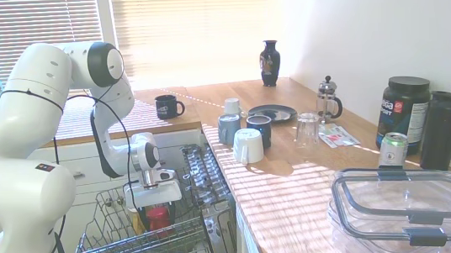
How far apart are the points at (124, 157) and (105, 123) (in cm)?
14.7
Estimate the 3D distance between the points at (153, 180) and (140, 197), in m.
0.088
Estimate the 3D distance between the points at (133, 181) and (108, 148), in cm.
20.6
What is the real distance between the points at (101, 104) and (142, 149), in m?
0.213
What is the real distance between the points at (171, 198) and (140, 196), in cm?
11.1
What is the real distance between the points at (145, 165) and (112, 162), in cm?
10.4
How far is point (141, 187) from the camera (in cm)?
115.4
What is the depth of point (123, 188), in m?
1.174
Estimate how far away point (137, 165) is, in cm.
104.2
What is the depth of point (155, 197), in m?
1.152
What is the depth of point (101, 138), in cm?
97.4
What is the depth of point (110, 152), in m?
1.033
